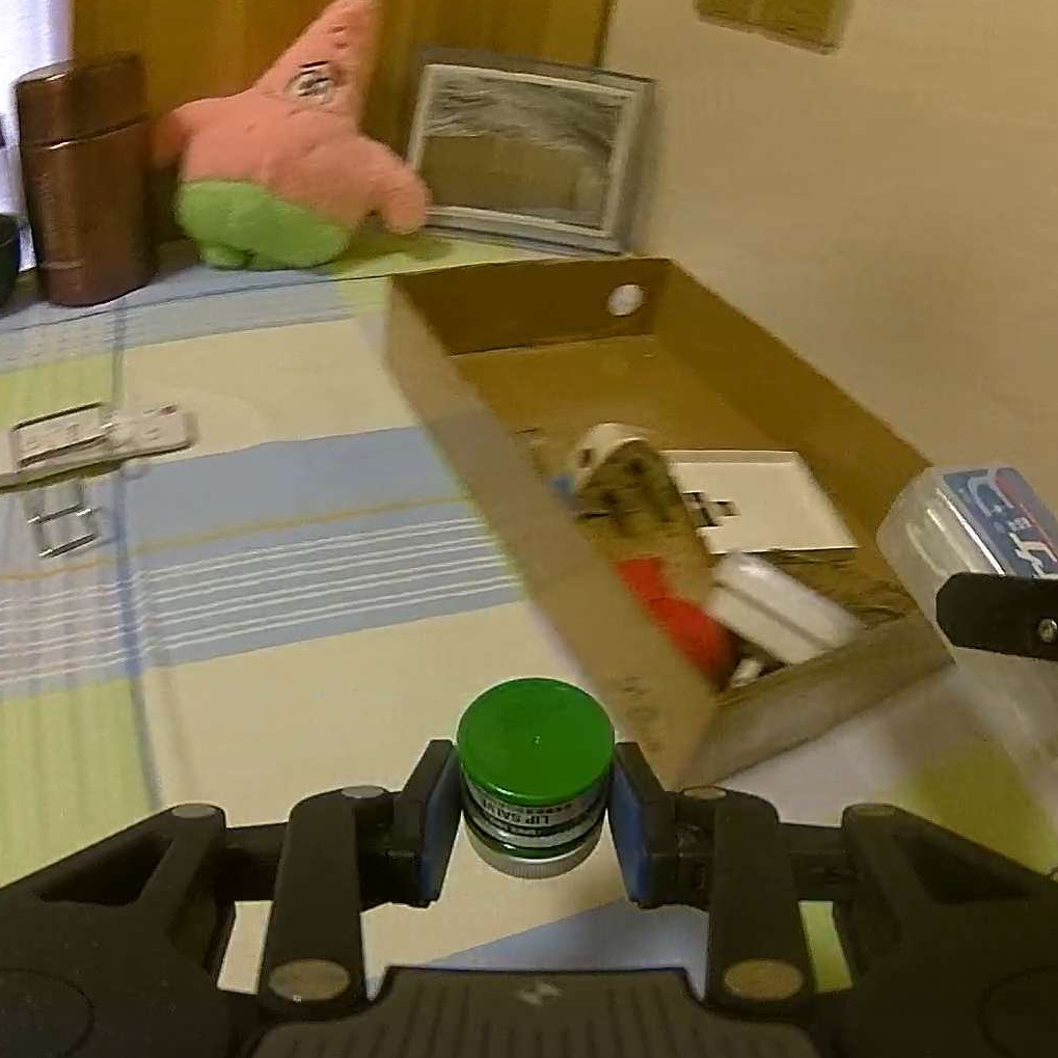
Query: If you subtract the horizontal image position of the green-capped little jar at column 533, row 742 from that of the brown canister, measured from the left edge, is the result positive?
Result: No.
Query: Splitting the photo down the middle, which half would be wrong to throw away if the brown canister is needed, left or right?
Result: Left.
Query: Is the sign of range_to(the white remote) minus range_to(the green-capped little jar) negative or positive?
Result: Positive.
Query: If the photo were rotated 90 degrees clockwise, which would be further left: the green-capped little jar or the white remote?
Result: The green-capped little jar.
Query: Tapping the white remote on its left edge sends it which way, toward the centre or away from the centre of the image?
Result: Toward the centre.
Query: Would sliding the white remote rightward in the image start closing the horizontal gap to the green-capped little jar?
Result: Yes.
